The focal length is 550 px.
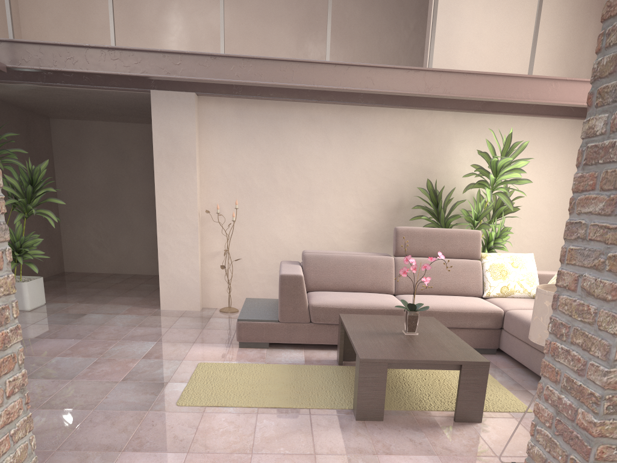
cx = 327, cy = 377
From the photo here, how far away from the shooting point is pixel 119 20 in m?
6.50

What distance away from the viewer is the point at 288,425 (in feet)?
9.33

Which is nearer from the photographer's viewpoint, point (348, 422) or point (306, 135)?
point (348, 422)

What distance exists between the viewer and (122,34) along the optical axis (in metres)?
6.54

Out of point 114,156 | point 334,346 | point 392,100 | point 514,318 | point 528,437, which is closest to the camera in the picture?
point 528,437

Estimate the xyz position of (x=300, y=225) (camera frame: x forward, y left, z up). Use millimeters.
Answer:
(5605, 273, 1557)

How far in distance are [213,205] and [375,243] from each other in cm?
169

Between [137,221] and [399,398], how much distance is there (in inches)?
233

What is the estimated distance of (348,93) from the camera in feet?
17.2

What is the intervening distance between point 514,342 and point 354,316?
1.26m

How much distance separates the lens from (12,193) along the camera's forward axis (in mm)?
5319

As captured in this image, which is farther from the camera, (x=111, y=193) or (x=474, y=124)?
(x=111, y=193)

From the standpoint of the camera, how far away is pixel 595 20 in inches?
209

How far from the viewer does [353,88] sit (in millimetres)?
4584

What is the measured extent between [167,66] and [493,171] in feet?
9.65

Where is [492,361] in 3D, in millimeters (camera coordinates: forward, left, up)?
(4256, -1290, 125)

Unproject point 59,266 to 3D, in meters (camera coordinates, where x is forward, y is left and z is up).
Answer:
(7.70, 3.77, 1.57)

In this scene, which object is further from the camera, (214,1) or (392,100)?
(214,1)

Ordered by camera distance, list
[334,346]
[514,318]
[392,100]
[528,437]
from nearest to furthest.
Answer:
1. [528,437]
2. [514,318]
3. [334,346]
4. [392,100]

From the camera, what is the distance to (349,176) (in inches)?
216

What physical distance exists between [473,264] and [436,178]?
126cm

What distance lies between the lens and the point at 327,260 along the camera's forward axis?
4725 millimetres

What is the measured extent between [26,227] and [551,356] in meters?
6.80
